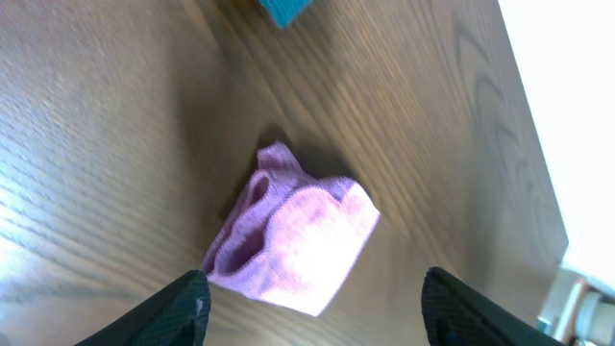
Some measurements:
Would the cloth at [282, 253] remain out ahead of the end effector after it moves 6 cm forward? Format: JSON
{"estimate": true}

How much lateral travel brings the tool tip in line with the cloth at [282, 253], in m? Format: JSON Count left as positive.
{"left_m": 0.020}

